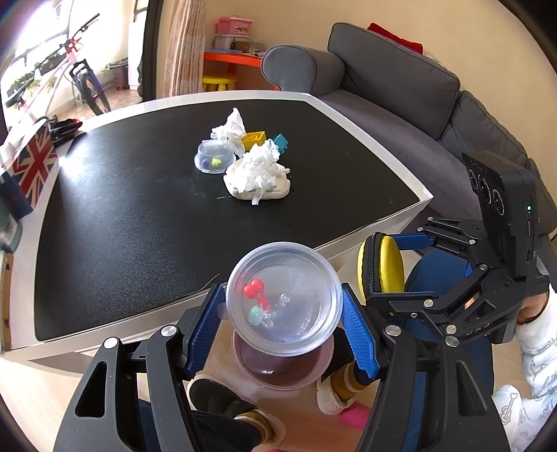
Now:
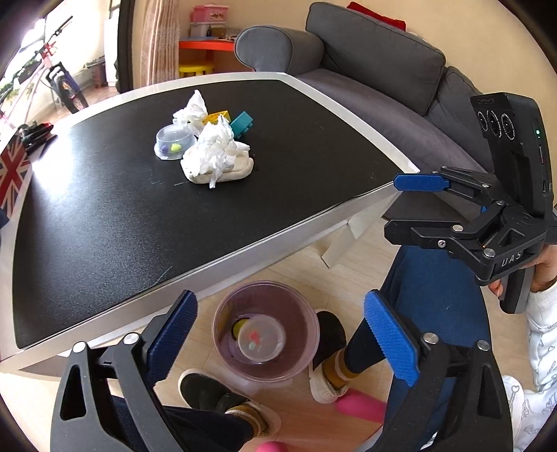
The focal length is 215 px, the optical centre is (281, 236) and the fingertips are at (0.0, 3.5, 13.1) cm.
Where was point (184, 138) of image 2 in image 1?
[225, 154]
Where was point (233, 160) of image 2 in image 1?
[274, 181]
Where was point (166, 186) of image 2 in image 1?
[208, 198]
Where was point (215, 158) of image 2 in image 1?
[260, 178]
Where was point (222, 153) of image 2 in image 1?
[266, 174]
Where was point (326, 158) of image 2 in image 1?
[351, 183]
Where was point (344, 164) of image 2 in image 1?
[366, 190]
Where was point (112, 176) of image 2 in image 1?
[151, 182]
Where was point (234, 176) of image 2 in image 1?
[274, 195]
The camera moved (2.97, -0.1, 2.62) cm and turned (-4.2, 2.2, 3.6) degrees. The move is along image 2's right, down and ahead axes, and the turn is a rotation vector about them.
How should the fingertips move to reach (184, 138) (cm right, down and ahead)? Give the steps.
Same point in image 1: (225, 154)
Lens distortion: too large to triangulate
Depth by eye ≈ 24.7 cm
Right of the camera ≈ -13.1 cm
Down from the camera ≈ -13.2 cm
Offset = (right, down, depth) − fingertips = (-13.1, -13.2, 24.7) − (0.0, 3.5, 13.1) = (-13.1, -16.7, 11.6) cm
Is that point where the fingertips would close? no
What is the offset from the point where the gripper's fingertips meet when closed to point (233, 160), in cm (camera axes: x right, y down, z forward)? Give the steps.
Same point in image 1: (274, 181)
Lens distortion: too large to triangulate
Depth by eye ≈ 22.0 cm
Right of the camera ≈ -5.2 cm
Down from the camera ≈ -8.3 cm
Offset = (right, down, depth) − fingertips = (-5.2, -8.3, 22.0) − (0.0, 3.5, 13.1) = (-5.2, -11.8, 8.9) cm
Is that point where the fingertips would close? no
